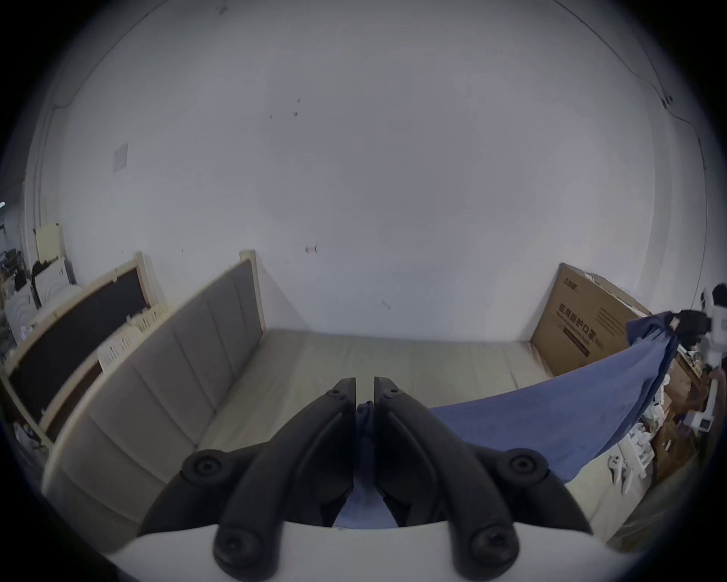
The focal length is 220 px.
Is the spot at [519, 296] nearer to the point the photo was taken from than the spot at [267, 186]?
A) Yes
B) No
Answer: B) No
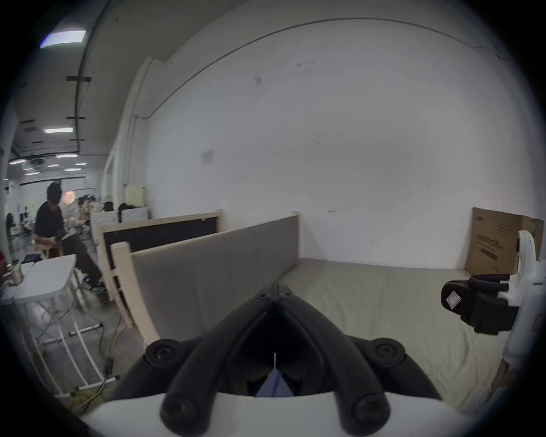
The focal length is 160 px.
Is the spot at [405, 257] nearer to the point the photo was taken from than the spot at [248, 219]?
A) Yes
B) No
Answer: A) Yes
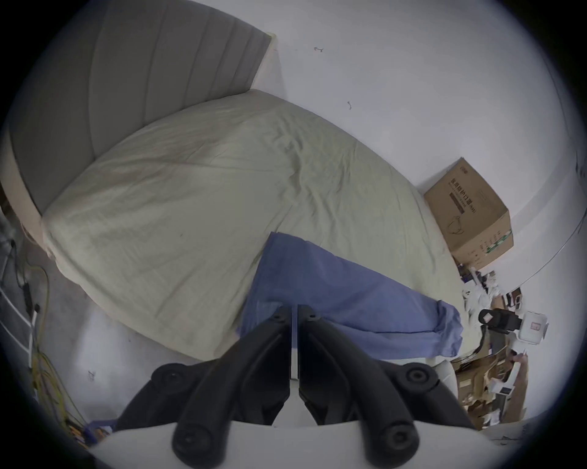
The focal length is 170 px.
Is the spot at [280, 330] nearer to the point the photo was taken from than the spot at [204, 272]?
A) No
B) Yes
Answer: B) Yes
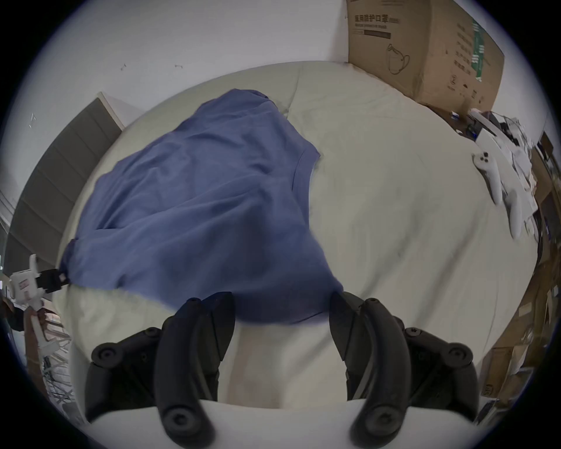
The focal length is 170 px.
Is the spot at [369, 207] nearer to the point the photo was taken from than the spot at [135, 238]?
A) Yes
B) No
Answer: A) Yes
